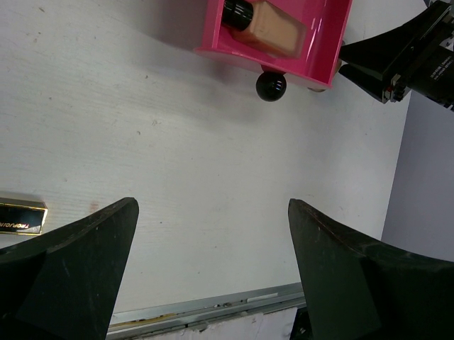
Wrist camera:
Give an estimate of the distance between the round black knob near [272, 84] and the tan bottle near [259, 25]. Don't use digits.
Two inches.
need width of the round black knob near [272, 84]
Don't use digits.
One inch.
